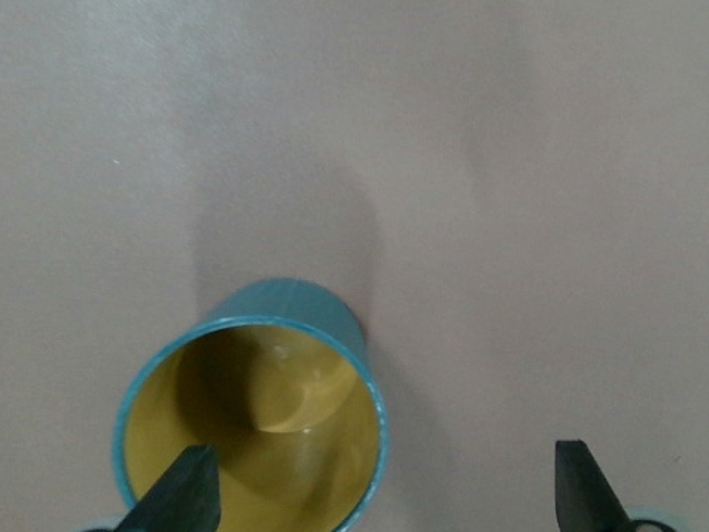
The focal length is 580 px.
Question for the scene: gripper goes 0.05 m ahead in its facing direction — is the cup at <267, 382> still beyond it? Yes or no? yes
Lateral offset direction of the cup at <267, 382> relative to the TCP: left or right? left
